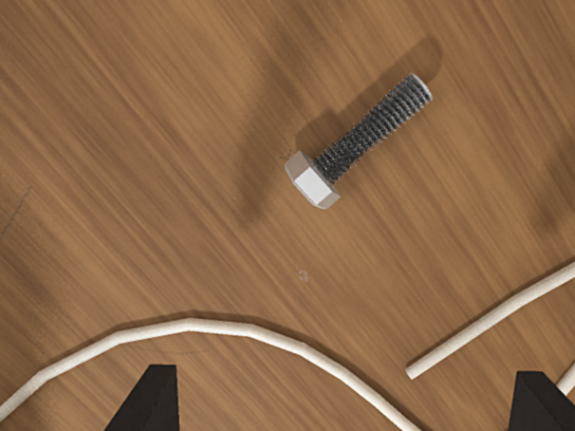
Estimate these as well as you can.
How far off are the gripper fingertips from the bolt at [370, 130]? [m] 0.070
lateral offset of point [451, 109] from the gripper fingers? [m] right: 0.033
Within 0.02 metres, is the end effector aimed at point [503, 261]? nope
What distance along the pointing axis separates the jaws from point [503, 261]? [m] 0.043
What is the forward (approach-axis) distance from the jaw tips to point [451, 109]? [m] 0.041
